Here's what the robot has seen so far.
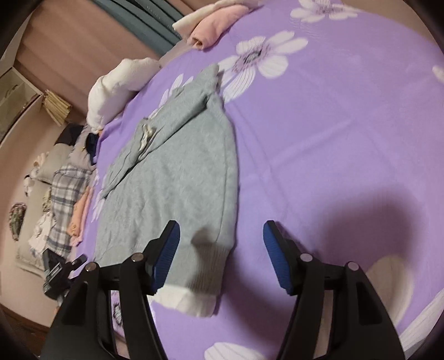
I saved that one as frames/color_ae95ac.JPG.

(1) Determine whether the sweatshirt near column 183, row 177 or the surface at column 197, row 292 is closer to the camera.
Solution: the surface at column 197, row 292
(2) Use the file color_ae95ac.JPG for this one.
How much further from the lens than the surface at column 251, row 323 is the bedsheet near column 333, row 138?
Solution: 1.0 in
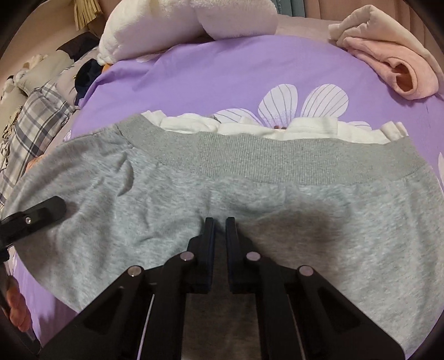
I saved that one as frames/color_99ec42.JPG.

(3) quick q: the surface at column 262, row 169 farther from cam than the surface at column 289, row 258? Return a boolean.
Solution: true
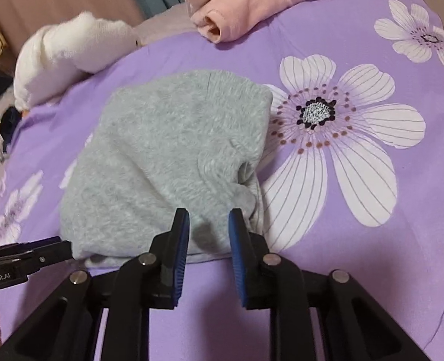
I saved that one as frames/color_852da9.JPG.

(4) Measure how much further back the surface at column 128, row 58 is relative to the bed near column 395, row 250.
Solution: 12.5 in
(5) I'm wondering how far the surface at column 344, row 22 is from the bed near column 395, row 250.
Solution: 14.7 in
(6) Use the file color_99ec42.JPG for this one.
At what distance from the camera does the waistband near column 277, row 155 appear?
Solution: 5.0 in
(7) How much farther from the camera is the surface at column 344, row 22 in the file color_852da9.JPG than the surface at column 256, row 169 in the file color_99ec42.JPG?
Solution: 6.2 in
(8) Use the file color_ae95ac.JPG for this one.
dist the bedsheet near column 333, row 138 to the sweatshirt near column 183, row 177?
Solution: 6.5 in
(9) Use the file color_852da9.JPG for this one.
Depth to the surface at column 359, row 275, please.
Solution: 4.5 in
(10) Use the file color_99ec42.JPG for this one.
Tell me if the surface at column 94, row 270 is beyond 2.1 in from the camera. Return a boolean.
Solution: true
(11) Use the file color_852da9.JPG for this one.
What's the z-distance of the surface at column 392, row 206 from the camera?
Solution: 5.1 in
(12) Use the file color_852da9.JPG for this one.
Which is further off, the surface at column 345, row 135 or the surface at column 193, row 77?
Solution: the surface at column 193, row 77
